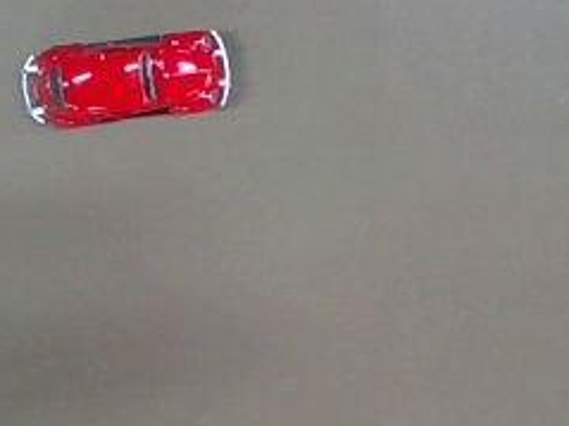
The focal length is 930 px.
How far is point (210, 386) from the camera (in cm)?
55.8
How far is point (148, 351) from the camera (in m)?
0.556
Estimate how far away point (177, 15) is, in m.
0.529
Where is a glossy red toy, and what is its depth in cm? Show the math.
Pixel: (77, 84)
Edge pixels: (22, 91), (228, 67)
Span in pixels = √((228 - 22)² + (91 - 67)²) = 207 px
Actual span ≈ 12.0 cm
Distance from the camera = focal length · actual span / span in pixels = 930 · 12.0 / 207 = 53.9 cm
